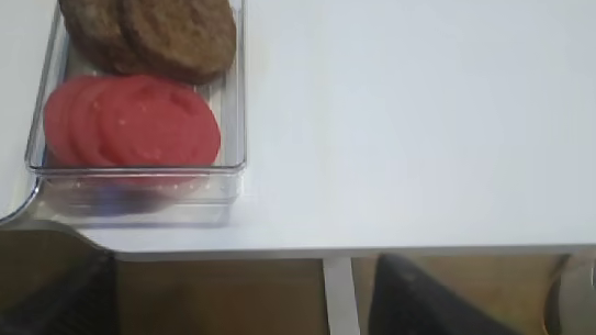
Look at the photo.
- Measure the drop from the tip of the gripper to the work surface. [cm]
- 21.0 centimeters
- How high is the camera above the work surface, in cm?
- 33.1 centimeters
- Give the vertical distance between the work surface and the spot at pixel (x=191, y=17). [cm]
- 4.0 centimeters
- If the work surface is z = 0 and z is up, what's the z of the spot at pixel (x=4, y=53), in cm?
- 0.0 centimeters
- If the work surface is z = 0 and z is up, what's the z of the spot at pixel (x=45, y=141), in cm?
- 4.6 centimeters
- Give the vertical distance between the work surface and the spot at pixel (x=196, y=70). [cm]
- 3.3 centimeters
